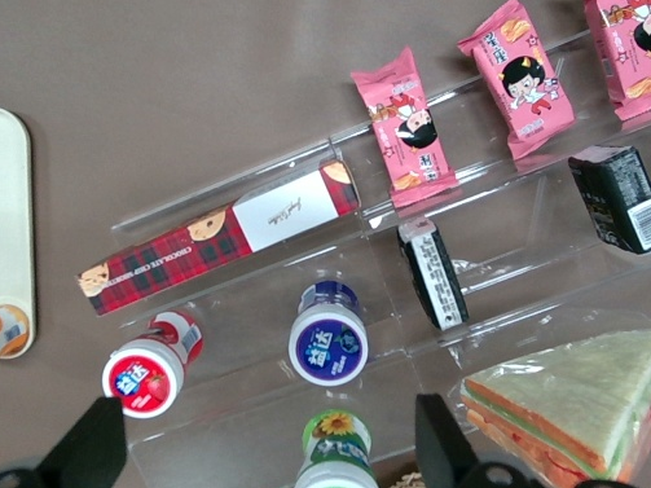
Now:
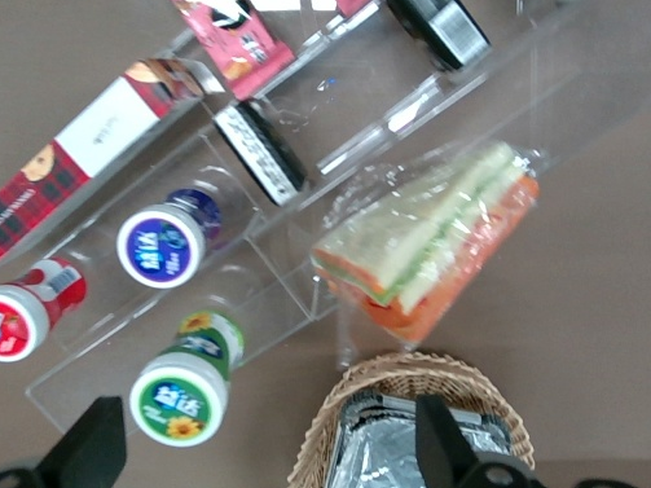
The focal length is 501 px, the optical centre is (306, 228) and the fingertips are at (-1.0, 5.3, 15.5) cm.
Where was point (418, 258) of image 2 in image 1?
[622, 441]
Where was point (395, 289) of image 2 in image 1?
[611, 470]
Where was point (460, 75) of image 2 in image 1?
[631, 256]
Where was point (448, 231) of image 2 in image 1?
[637, 415]
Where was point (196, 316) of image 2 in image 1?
[336, 415]
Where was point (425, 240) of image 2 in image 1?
[626, 423]
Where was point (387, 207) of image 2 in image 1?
[567, 369]
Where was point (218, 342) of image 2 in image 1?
[363, 450]
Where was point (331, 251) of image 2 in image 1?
[515, 400]
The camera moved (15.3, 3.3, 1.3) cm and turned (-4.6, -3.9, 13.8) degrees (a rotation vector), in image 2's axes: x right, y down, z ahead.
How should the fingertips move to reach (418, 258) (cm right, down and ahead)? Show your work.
Match in image 1: (622, 441)
Lens distortion: small
Without the rotation = (622, 441) rotated by (4.6, 3.9, -13.8) degrees = (702, 318)
Shift in x = 702 - 418 = 284 px
Pixels from centre = 702 - 306 = 396 px
Depth = (focal length · move right - pixels from centre · move ahead) / shift = (501 · 15.3 - 396 · 1.3) / 284 = (7665.3 - 514.8) / 284 = 7150.5 / 284 = 25.2 cm
Right of the camera = (x - centre x) · depth / focal length = (418 - 306) · 25.2 / 501 = 5.6 cm
Down from the camera = (y - centre y) · depth / focal length = (258 - 228) · 25.2 / 501 = 1.5 cm
From the fingertips = (right, down, depth) - fingertips = (5.6, 1.5, 25.2) - (-1.0, 5.3, 15.5) = (6.6, -3.8, 9.7) cm
Is that point where the fingertips would close? no
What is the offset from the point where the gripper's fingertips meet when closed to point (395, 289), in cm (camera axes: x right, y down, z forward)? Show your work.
Match in image 1: (611, 470)
Lens distortion: small
Without the rotation = (611, 470) rotated by (4.6, 3.9, -13.8) degrees = (696, 349)
Shift in x = 696 - 395 = 301 px
Pixels from centre = 696 - 306 = 390 px
Depth = (focal length · move right - pixels from centre · move ahead) / shift = (501 · 15.3 - 390 · 1.3) / 301 = (7665.3 - 507) / 301 = 7158.3 / 301 = 23.8 cm
Right of the camera = (x - centre x) · depth / focal length = (395 - 306) · 23.8 / 501 = 4.2 cm
Down from the camera = (y - centre y) · depth / focal length = (289 - 228) · 23.8 / 501 = 2.9 cm
From the fingertips = (right, down, depth) - fingertips = (4.2, 2.9, 23.8) - (-1.0, 5.3, 15.5) = (5.2, -2.4, 8.3) cm
Is that point where the fingertips would close? no
